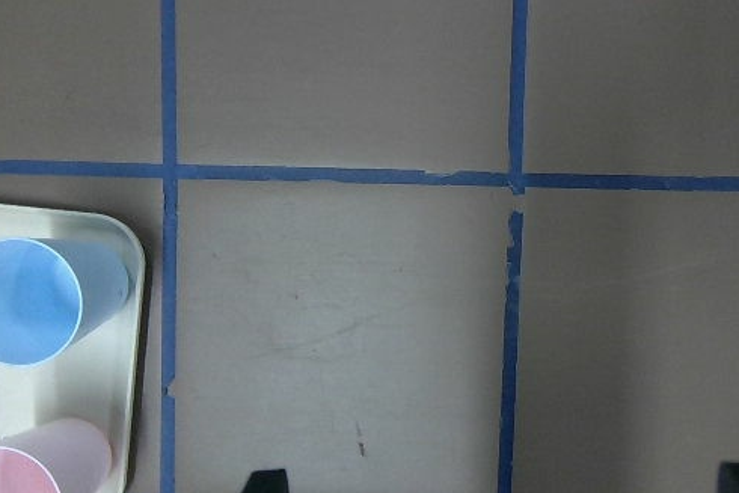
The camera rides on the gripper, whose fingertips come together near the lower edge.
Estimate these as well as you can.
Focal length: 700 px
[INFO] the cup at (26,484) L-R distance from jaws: 29 cm to the left.
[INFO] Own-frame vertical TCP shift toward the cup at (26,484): Down.
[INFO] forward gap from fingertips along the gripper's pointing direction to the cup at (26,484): 29 cm.
